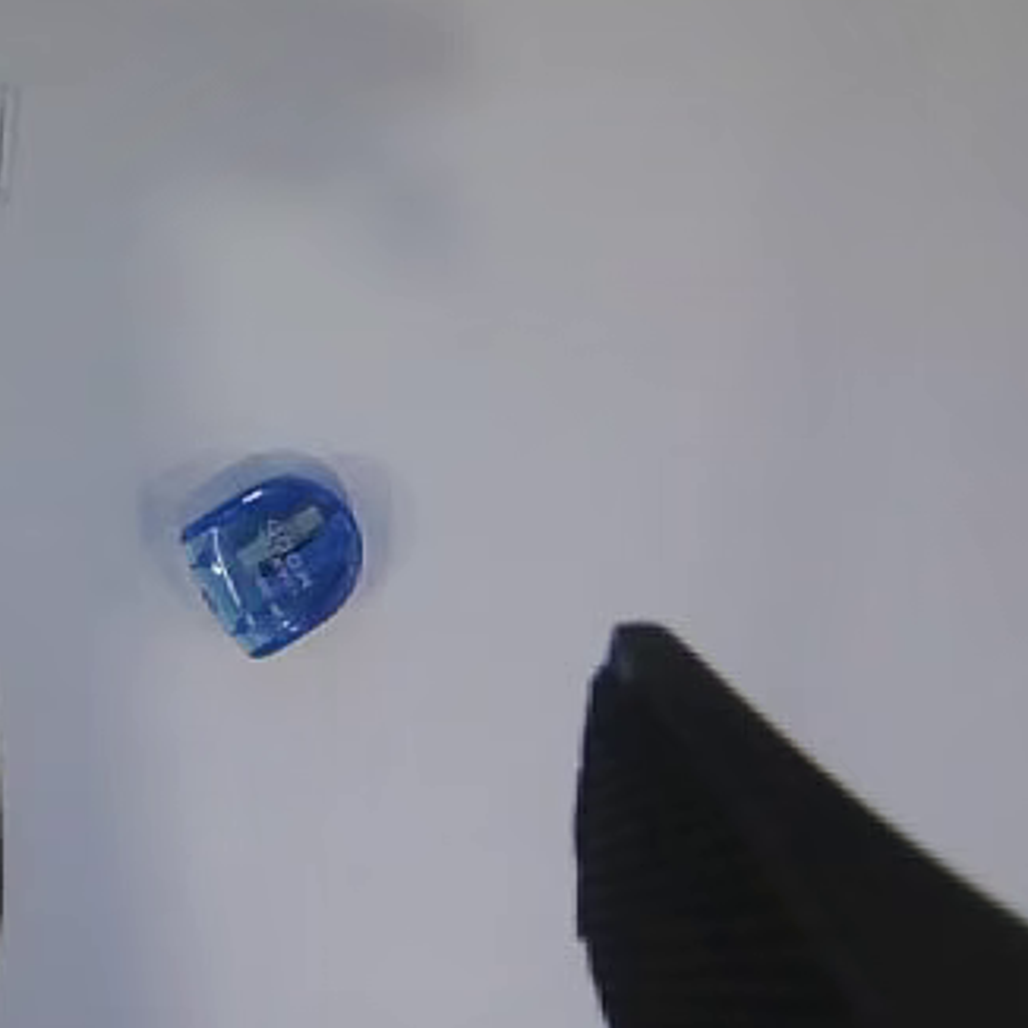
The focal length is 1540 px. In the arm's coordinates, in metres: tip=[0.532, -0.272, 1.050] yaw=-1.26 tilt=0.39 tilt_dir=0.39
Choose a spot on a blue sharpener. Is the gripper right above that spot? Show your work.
Blue sharpener: at (269, 559)
Where the gripper would land: (291, 413)
Error right in the image: about -0.005 m
Error up in the image: about -0.033 m
Image right, in the arm's axes = (cos(yaw), sin(yaw)) = (cos(-1.26), sin(-1.26)) = (0.306, -0.952)
Image up, in the arm's axes = (-sin(yaw), cos(yaw)) = (0.952, 0.306)
Move = error right * image right + error up * image up = -0.005 * (0.306, -0.952) + (-0.033) * (0.952, 0.306) = (-0.033, -0.005) m
Target = tip + move = (0.532, -0.272) + (-0.033, -0.005) = (0.499, -0.277) m
Length of the move = sqrt((-0.033)^2 + (-0.005)^2) = 0.033 m
Lined up (within 0.02 m)? 0.033 >= 0.02, so no
